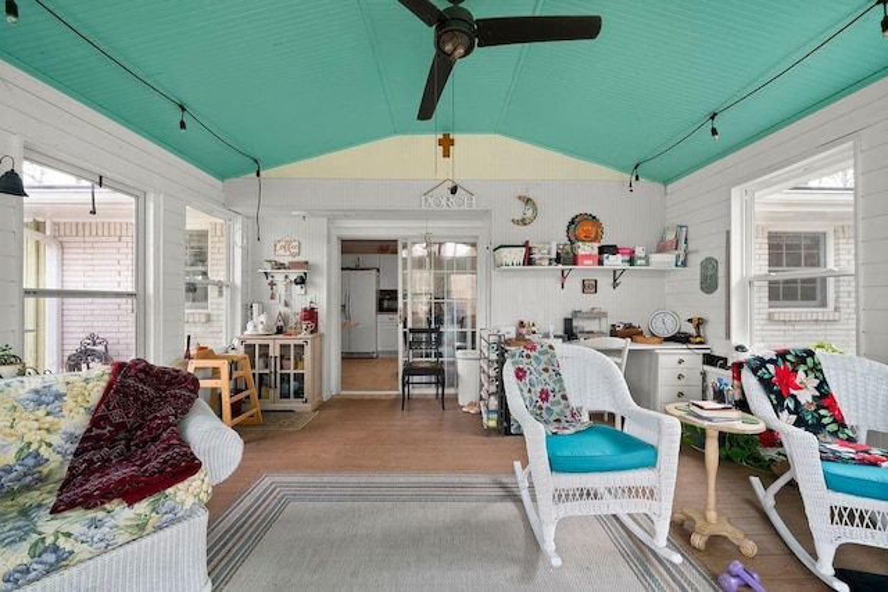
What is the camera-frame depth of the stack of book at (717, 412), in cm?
204.3
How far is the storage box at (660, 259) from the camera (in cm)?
402.7
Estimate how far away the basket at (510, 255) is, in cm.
409.2
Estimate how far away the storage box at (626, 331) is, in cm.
412.9
